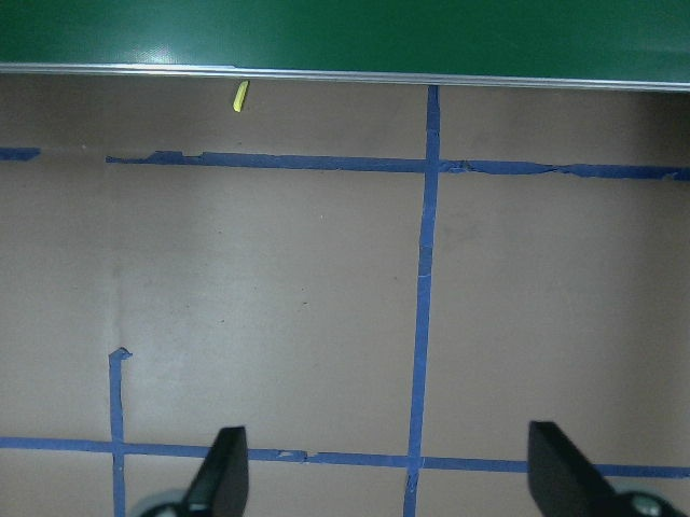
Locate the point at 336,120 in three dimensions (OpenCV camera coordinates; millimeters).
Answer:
(-10, -105, 381)

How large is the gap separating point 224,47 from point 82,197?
0.18 metres

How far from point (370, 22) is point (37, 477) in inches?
17.91

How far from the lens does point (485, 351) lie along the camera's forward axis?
402 mm

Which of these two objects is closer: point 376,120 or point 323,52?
point 323,52

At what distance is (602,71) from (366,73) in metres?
0.14

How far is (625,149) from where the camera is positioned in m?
0.38

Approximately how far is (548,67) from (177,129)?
26.7 centimetres

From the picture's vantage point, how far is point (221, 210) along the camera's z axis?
15.45 inches

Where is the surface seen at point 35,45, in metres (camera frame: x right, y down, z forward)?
(-0.195, -0.132, 0.308)

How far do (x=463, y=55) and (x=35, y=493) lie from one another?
0.49 meters

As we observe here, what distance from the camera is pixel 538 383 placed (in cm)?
40.5

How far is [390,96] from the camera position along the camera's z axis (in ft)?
1.24

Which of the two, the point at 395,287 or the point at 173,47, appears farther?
the point at 395,287

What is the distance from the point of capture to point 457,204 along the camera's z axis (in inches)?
15.24

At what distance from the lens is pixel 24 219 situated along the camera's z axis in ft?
1.30

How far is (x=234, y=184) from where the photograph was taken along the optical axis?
38.9 cm

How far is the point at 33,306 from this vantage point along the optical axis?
0.41m

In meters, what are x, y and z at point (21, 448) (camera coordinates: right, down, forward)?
(-0.282, 0.164, 0.425)

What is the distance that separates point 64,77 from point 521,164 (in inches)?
14.06
